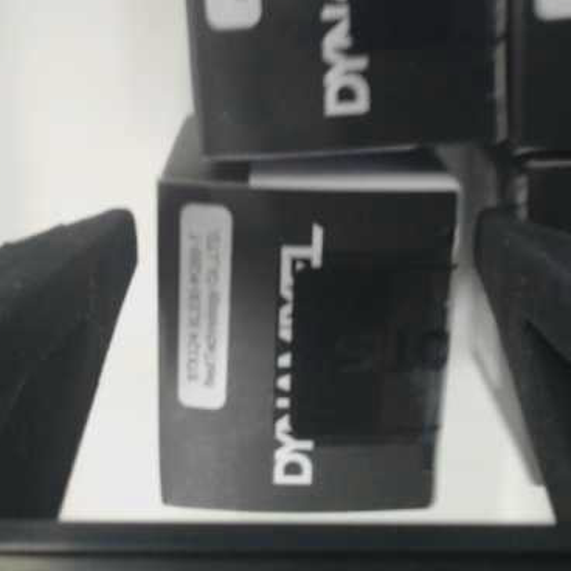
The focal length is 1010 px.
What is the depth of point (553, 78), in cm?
14.6
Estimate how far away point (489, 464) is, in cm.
22.5
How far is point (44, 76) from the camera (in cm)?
20.0
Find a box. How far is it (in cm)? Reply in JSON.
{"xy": [306, 269], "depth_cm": 15.3}
